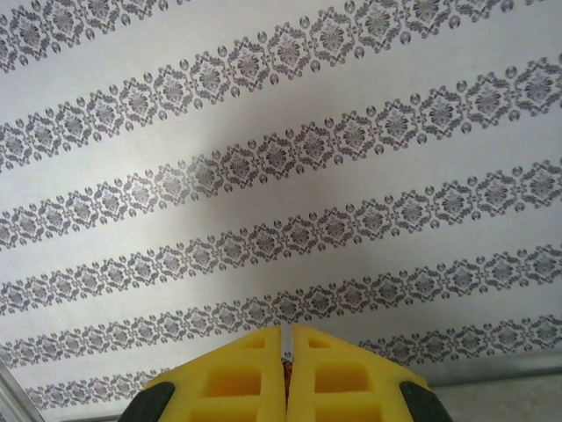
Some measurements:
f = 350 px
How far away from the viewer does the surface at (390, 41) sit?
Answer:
44.5 cm
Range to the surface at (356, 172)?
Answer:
51.6 cm
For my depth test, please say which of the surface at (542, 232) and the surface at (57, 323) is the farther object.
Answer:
the surface at (57, 323)
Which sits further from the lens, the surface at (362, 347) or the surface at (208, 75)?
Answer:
the surface at (362, 347)
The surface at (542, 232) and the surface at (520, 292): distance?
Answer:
10.8 cm
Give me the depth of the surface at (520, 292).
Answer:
55.3 cm
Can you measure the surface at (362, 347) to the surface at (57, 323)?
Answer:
61.7 cm
